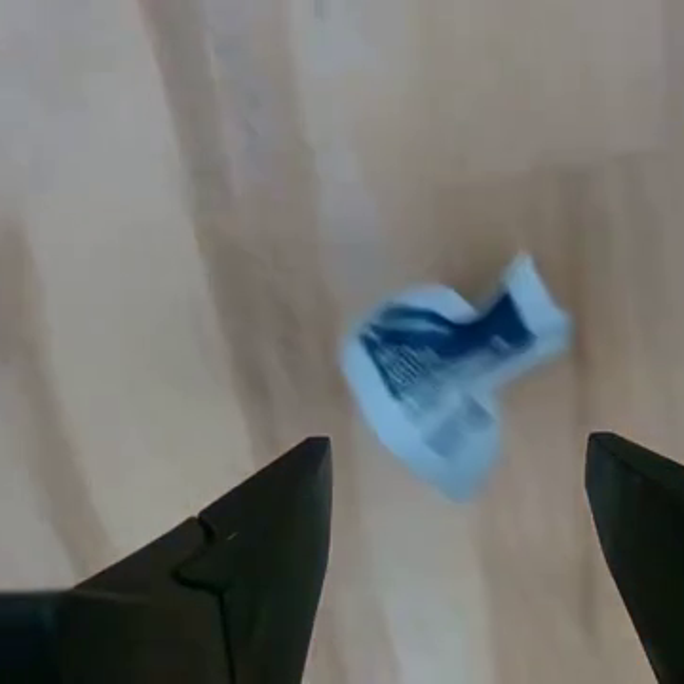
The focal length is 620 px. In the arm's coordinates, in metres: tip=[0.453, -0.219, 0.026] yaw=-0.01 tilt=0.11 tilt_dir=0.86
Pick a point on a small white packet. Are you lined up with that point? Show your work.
Small white packet: pixel (434, 354)
Spot straight below the gripper: (442, 420)
Error right in the image ≈ -0.002 m
Error up in the image ≈ 0.013 m
Image right, in the arm's axes = (cos(yaw), sin(yaw)) = (cos(-0.01), sin(-0.01)) = (1.000, -0.010)
Image up, in the arm's axes = (-sin(yaw), cos(yaw)) = (0.010, 1.000)
Move = error right · image right + error up · image up = -0.002 · (1.000, -0.010) + 0.013 · (0.010, 1.000) = (-0.002, 0.013) m
Target = tip + move = (0.453, -0.219) + (-0.002, 0.013) = (0.451, -0.206) m
Distance to move = √((-0.002)² + 0.013²) = 0.013 m
Lined up (within 0.02 m)? 0.013 < 0.02, so yes
